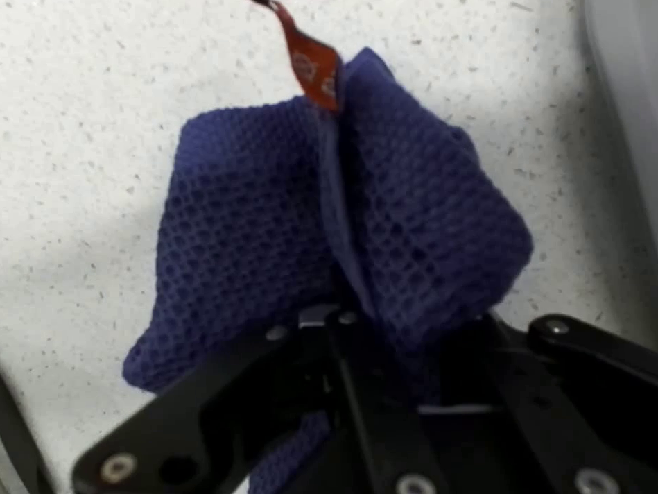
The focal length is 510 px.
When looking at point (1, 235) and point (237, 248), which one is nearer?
point (237, 248)

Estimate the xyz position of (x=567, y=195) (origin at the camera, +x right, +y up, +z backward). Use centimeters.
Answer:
(7.8, 1.7, -17.3)

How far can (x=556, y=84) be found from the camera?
16.1 centimetres

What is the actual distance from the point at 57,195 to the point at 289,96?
11.3 cm

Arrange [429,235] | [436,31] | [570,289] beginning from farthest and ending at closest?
[570,289], [436,31], [429,235]

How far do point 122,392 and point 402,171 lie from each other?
0.195 metres

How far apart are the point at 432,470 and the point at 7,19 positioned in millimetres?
214

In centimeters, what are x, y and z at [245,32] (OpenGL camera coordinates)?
(-2.9, 7.4, -17.1)

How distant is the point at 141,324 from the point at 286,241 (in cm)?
12.1

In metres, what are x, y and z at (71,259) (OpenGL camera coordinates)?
(-0.118, -0.006, -0.222)

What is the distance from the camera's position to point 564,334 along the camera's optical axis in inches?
4.83

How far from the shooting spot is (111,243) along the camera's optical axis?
0.215 metres

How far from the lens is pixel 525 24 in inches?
6.15

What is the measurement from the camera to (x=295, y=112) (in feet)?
0.487

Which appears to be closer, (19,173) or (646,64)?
(646,64)

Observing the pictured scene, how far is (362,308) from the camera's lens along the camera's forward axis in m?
0.132

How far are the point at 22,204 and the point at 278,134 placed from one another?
14.2 cm

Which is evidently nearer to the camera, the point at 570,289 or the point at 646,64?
the point at 646,64

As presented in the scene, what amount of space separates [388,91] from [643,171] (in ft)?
0.249

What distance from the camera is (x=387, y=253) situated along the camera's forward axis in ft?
0.421

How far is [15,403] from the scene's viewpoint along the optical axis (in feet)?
0.874

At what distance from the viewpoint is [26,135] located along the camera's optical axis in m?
0.203

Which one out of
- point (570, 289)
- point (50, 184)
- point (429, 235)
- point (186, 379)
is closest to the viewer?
point (186, 379)
